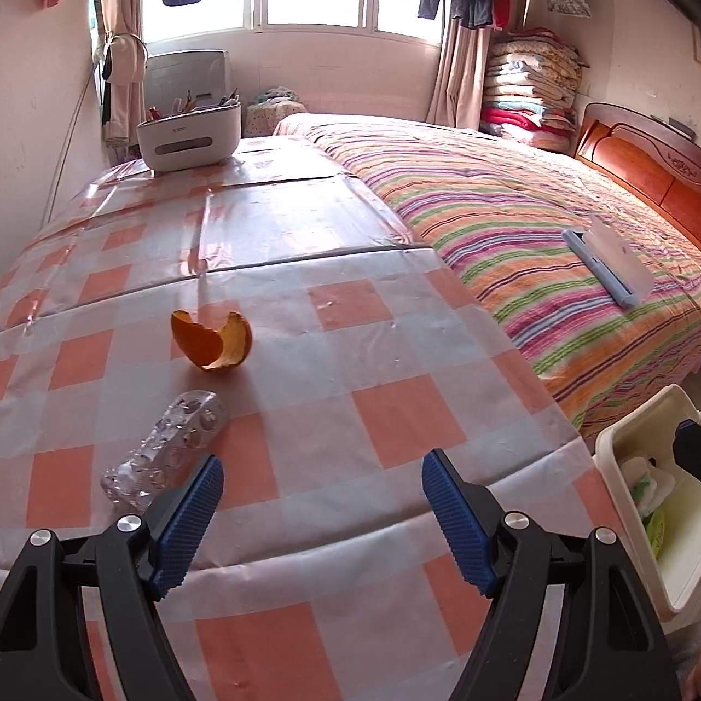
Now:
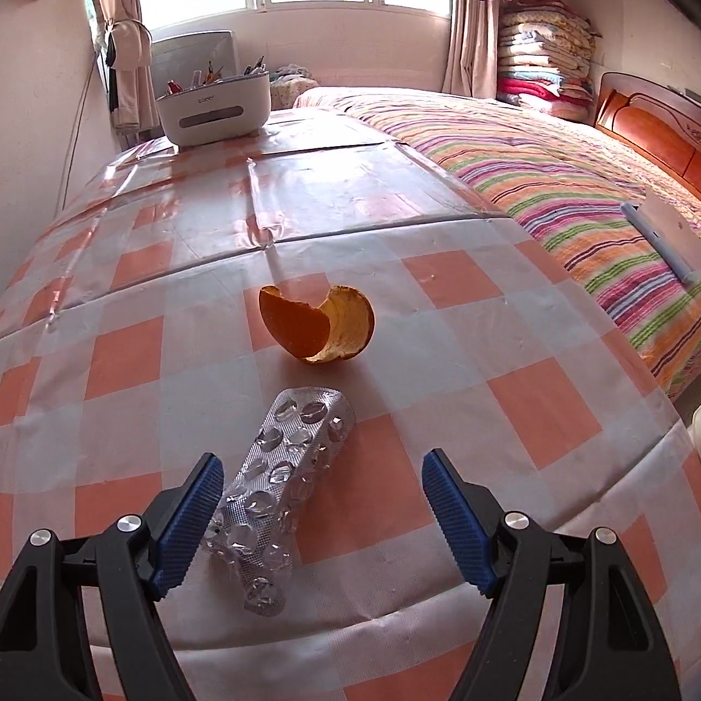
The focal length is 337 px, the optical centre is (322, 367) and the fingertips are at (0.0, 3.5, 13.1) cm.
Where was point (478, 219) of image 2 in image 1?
[395, 250]
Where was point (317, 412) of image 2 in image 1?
[194, 406]
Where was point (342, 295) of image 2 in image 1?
[233, 319]
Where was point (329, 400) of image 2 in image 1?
[204, 399]
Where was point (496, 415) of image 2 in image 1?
[353, 420]
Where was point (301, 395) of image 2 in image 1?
[189, 396]
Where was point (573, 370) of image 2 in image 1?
[449, 386]
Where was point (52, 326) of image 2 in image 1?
[29, 330]
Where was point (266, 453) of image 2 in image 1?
[158, 433]
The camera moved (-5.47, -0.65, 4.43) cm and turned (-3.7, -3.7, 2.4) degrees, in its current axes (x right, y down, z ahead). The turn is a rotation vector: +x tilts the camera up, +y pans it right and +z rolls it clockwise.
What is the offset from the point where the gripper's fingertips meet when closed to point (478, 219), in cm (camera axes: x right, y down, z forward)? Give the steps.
Same point in image 1: (395, 250)
Lens distortion: too large to triangulate
Estimated depth ≈ 26.9 cm
Right of the camera ≈ 14.6 cm
Down from the camera ≈ -13.9 cm
From the fingertips = (right, down, depth) - fingertips = (14.6, -13.9, 26.9) - (0.0, 3.5, 13.1) = (14.6, -17.4, 13.8) cm
Would closing now pinch that exact spot? no
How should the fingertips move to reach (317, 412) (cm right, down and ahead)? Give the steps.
Same point in image 1: (194, 406)
Lens distortion: too large to triangulate
Estimated depth ≈ 13.8 cm
Right of the camera = (x - centre x) · depth / focal length = (317 - 322) · 13.8 / 337 = -0.2 cm
Down from the camera = (y - centre y) · depth / focal length = (412 - 367) · 13.8 / 337 = 1.8 cm
From the fingertips = (right, down, depth) - fingertips = (-0.2, 1.8, 13.8) - (0.0, 3.5, 13.1) = (-0.2, -1.7, 0.7) cm
Would closing now pinch that exact spot? maybe
